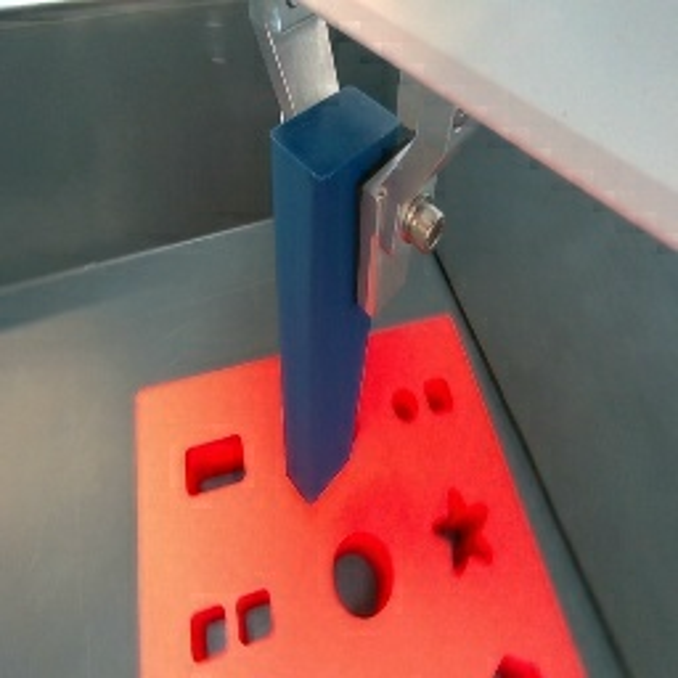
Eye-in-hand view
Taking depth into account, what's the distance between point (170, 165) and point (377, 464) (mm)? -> 253 millimeters or so.
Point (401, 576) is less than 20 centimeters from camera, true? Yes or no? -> No
